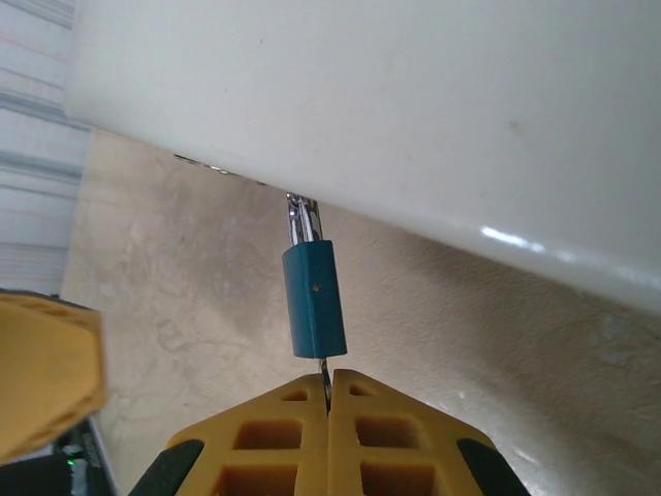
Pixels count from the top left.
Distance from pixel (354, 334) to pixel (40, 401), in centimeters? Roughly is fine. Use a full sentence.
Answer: The vector from pixel (40, 401) to pixel (354, 334) has a length of 10 centimeters.
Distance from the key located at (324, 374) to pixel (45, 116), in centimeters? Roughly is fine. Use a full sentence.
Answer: The vector from pixel (45, 116) to the key located at (324, 374) has a length of 59 centimeters.
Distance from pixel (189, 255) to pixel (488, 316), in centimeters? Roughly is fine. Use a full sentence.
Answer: The vector from pixel (488, 316) to pixel (189, 255) has a length of 19 centimeters.
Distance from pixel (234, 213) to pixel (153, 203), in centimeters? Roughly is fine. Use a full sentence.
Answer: The vector from pixel (153, 203) to pixel (234, 213) has a length of 13 centimeters.
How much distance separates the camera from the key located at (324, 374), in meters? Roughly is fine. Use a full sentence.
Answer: The key located at (324, 374) has a depth from the camera of 0.09 meters.
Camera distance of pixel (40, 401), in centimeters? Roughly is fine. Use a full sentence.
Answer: Pixel (40, 401) is at a depth of 12 centimeters.
